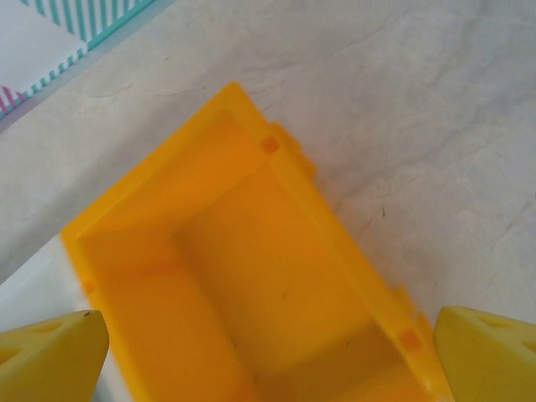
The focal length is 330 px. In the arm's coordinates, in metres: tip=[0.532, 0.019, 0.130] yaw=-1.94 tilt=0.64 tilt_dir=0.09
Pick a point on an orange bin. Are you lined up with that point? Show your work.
Orange bin: at (233, 289)
Where the gripper would land, going straight down: (326, 279)
Gap right in the image ≈ -0.061 m
Gap up in the image ≈ -0.008 m
Image right, in the arm's axes = (cos(yaw), sin(yaw)) = (cos(-1.94), sin(-1.94)) = (-0.361, -0.933)
Image up, in the arm's axes = (-sin(yaw), cos(yaw)) = (0.933, -0.361)
Move = gap right * image right + gap up * image up = -0.061 * (-0.361, -0.933) + (-0.008) * (0.933, -0.361) = (0.015, 0.060) m
Goal = tip + move = (0.532, 0.019) + (0.015, 0.060) = (0.547, 0.079) m
Distance to move = sqrt(0.015^2 + 0.060^2) = 0.062 m
Lined up (within 0.02 m)? 0.062 >= 0.02, so no
